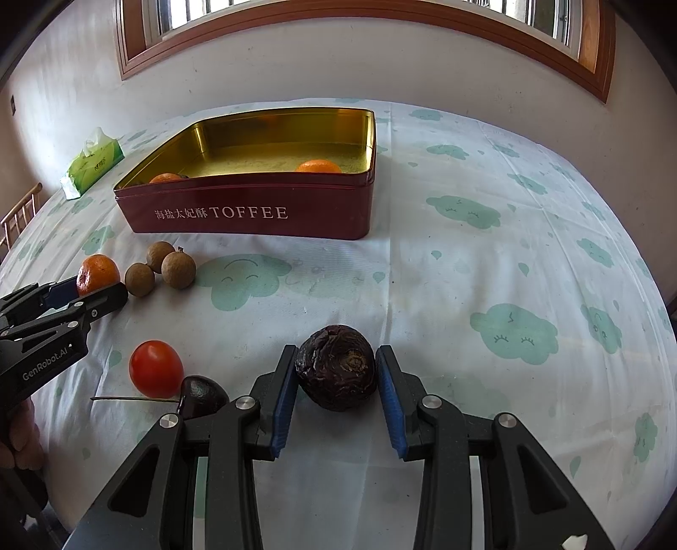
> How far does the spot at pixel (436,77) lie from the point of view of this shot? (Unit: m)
Somewhere near 0.434 m.
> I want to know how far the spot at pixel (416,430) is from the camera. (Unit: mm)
That's 68 mm.
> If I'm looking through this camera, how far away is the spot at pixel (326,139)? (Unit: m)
0.285 m, roughly.
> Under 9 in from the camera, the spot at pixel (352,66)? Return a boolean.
False
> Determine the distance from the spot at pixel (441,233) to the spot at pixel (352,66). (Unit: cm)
Somewhere around 56.2 cm.
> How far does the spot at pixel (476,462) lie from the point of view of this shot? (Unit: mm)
92 mm.
